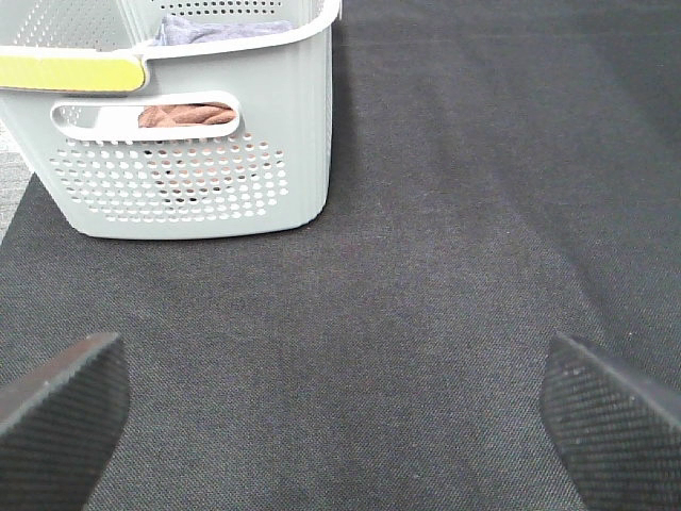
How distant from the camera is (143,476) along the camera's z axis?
0.310 meters

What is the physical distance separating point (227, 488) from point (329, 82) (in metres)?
0.269

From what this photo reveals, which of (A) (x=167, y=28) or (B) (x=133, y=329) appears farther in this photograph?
(A) (x=167, y=28)

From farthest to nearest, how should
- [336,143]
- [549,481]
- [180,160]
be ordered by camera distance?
1. [336,143]
2. [180,160]
3. [549,481]

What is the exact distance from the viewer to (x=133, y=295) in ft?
1.282

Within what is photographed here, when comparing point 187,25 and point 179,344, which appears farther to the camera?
point 187,25

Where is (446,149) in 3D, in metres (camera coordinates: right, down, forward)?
(0.099, -0.076, 0.483)

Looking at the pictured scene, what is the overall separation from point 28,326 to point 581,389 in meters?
0.386

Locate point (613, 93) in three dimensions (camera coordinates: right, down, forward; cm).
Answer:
(27.3, -13.8, 52.7)

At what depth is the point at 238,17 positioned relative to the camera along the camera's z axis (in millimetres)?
567

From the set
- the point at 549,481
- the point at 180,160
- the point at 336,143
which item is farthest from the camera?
the point at 336,143

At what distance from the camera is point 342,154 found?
18.98 inches

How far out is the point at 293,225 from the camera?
1.373 feet

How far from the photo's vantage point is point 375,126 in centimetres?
50.6

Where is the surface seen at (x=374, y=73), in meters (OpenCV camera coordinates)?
(0.038, -0.169, 0.561)

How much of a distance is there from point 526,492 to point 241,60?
28.9cm

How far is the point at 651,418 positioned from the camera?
0.079 m

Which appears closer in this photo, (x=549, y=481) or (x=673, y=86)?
(x=549, y=481)

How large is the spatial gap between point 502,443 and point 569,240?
175 mm

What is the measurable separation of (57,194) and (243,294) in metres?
0.148

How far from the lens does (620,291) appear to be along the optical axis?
0.382 metres

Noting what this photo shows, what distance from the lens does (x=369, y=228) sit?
0.424 meters

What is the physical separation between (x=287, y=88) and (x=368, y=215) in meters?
0.151
